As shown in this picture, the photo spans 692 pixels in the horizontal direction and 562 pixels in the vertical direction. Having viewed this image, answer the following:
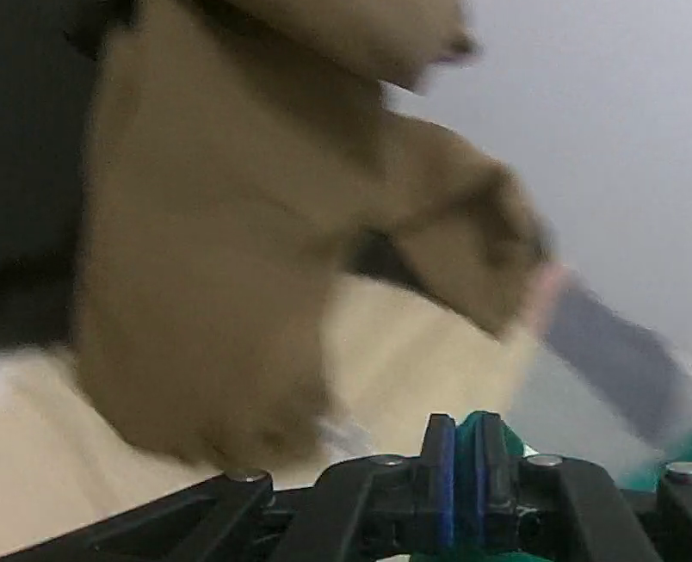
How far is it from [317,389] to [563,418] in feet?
0.797

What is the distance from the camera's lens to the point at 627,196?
1.422 m

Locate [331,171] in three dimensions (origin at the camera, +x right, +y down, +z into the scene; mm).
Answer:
(-9, -66, 389)

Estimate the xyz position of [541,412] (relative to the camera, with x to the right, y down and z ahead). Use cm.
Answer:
(15.5, 10.6, 49.5)

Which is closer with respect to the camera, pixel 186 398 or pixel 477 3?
pixel 186 398

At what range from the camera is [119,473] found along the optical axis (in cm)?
30.1

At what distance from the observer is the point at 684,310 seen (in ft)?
4.790

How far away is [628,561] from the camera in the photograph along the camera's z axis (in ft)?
0.217

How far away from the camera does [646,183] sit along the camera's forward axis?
1.393m

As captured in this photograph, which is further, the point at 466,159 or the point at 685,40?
the point at 685,40

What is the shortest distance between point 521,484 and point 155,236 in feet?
0.844

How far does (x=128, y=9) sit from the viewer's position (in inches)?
14.41

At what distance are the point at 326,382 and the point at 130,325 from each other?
0.123 metres

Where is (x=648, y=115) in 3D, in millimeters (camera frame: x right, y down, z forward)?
(679, -387, 1334)

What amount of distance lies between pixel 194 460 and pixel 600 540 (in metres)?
0.269

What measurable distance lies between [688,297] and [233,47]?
1429 millimetres

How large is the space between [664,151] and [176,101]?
1321mm

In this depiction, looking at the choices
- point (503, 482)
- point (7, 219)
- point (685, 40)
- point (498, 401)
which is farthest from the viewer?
point (685, 40)

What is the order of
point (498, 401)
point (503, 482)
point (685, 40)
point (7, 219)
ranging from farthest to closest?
point (685, 40), point (498, 401), point (7, 219), point (503, 482)

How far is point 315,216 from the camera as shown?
377 millimetres

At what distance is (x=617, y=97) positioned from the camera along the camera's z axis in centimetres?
134.9

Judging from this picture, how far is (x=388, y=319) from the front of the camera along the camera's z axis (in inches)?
19.39

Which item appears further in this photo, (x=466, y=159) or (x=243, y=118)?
(x=466, y=159)
